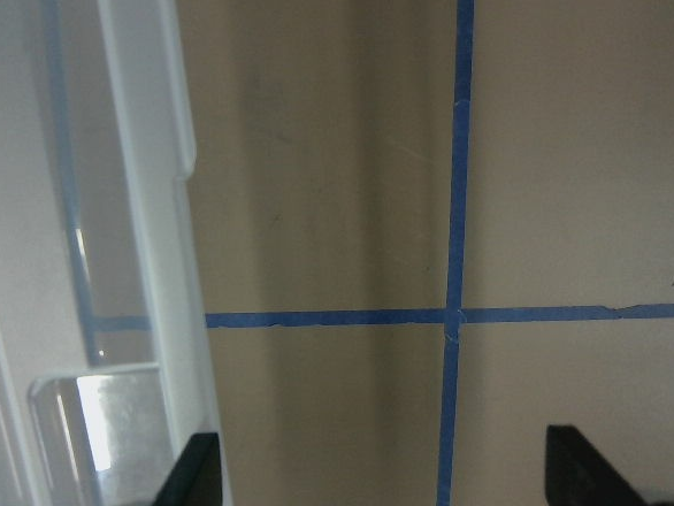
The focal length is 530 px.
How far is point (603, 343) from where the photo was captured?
360 millimetres

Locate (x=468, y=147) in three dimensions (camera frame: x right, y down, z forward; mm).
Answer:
(80, -64, 325)

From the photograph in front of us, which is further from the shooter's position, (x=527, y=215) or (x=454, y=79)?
(x=527, y=215)

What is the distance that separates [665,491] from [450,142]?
30.6cm

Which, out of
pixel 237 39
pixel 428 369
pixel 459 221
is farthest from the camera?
pixel 428 369

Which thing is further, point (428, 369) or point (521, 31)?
point (428, 369)

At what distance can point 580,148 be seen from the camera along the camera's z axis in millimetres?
329

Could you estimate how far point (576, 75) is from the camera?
319 millimetres

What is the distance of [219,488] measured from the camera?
0.470 feet

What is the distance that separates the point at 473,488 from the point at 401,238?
190 millimetres

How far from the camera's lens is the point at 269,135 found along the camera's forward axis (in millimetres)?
317

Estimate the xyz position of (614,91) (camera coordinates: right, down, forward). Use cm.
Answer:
(16.9, -9.8, 32.2)

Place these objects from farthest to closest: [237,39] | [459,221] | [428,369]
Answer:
[428,369], [459,221], [237,39]

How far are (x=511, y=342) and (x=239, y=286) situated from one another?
0.182 metres

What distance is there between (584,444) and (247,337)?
0.245 meters

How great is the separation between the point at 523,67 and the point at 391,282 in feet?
0.500

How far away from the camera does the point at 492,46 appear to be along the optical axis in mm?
313

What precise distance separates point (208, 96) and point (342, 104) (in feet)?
0.255

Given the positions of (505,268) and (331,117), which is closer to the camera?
(331,117)

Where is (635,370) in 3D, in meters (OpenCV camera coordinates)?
(0.205, 0.081, 0.366)

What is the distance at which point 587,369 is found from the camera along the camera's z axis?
364 millimetres

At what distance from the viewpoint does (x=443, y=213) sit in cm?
33.4

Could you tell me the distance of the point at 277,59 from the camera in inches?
12.13
